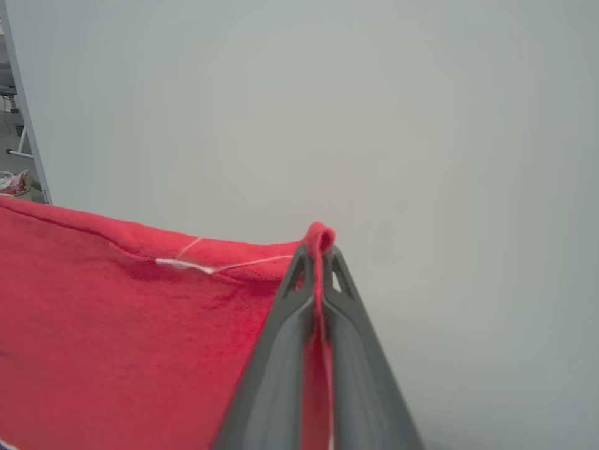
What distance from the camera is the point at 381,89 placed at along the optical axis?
0.330 metres

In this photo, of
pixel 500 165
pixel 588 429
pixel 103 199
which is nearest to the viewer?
pixel 500 165

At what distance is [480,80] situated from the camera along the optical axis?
292 mm

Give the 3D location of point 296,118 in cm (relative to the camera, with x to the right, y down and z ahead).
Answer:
(-0.5, -13.3, 38.3)

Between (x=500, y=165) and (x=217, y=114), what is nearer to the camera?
(x=500, y=165)

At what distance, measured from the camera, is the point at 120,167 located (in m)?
0.557

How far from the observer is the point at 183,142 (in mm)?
474

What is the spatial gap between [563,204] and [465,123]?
13.5 cm

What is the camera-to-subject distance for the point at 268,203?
0.462 m

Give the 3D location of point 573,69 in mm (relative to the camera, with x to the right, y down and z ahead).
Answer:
(249, -141, 261)

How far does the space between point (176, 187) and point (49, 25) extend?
0.323 m

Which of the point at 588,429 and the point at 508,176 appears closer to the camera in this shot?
the point at 508,176

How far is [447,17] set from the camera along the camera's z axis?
0.285 metres

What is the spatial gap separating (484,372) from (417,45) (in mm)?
451

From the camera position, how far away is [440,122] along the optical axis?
32.2cm

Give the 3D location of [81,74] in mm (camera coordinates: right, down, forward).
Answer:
(-358, -247, 496)

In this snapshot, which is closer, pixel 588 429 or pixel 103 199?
pixel 588 429

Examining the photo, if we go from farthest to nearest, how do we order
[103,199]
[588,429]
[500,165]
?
[103,199]
[588,429]
[500,165]

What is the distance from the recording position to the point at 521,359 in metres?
0.412

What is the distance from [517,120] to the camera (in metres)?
0.295

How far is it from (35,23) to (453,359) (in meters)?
0.852

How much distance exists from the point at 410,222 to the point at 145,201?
1.518 ft

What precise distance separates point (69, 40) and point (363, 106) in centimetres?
48.1
